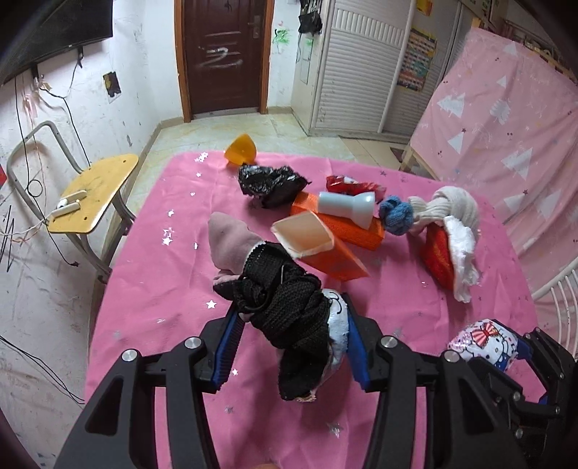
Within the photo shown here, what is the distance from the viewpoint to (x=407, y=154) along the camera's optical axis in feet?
4.98

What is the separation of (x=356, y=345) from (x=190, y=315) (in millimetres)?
130

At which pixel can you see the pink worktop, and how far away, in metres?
[162,274], 0.173 metres

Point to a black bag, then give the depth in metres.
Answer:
(270, 184), 0.204 metres

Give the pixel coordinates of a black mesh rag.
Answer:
(289, 307)

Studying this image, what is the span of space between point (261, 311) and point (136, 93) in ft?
6.91

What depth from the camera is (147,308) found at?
0.501 feet

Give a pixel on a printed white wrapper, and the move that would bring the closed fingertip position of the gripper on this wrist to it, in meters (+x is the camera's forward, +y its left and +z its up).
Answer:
(337, 325), offset (-0.038, -0.021, 0.000)

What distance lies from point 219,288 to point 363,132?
222.0cm

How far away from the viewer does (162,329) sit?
5.71 inches

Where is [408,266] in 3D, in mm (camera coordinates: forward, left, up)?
(205, -121, -21)

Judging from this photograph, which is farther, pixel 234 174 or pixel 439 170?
pixel 439 170

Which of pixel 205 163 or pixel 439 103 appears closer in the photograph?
pixel 205 163

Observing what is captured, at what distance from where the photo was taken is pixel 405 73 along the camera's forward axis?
137.4cm

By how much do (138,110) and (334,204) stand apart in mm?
2034

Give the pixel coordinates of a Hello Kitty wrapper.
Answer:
(484, 339)

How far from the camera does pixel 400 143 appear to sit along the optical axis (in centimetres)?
202.9

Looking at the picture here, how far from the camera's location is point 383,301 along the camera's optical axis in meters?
0.18

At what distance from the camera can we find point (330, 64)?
1.27 metres

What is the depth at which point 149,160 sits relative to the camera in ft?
4.96

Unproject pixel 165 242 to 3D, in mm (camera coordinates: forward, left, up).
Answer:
(192, 122, 3)

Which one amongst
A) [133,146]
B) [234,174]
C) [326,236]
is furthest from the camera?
[133,146]
